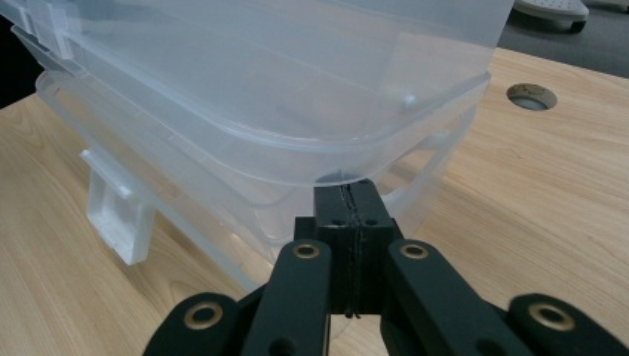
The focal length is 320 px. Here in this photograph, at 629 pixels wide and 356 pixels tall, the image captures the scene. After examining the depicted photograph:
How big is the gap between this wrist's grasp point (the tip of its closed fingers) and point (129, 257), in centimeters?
16.4

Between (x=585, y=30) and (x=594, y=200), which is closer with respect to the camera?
(x=594, y=200)

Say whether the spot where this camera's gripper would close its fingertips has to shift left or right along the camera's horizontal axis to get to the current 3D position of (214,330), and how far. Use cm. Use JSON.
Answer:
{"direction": "left", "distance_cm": 2.6}

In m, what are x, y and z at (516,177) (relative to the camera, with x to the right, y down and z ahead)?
(0.184, 0.000, 0.290)

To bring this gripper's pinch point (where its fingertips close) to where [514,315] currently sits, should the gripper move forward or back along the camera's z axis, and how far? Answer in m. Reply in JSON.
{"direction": "back", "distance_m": 0.055}

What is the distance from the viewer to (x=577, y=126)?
32.3 centimetres

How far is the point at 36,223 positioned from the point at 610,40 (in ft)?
6.70

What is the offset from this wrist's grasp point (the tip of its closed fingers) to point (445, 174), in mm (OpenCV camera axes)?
(114, -10, 187)

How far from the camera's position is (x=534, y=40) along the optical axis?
148.7 centimetres

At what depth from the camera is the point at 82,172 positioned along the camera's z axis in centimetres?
34.4

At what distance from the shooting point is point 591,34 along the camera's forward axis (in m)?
1.47

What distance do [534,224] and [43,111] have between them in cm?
57.9

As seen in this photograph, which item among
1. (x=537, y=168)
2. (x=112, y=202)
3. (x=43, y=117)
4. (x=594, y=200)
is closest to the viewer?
(x=112, y=202)

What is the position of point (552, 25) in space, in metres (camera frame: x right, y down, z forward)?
(1.158, -0.736, 1.551)

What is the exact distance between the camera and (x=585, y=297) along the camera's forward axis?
219 mm

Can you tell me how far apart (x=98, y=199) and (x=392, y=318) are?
233mm

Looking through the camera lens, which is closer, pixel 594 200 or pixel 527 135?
pixel 594 200

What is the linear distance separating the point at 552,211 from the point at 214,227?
0.931 ft

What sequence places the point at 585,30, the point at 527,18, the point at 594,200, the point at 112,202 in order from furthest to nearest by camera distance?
the point at 527,18, the point at 585,30, the point at 594,200, the point at 112,202

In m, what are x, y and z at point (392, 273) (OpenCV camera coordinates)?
(0.017, 0.021, 0.071)

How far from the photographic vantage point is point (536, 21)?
62.69 inches

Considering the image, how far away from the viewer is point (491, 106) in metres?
0.35

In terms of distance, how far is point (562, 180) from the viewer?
0.28m

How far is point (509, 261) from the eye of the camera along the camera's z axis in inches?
9.44

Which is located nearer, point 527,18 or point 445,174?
point 445,174

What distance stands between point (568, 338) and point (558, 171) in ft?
0.99

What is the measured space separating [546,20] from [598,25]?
21.1cm
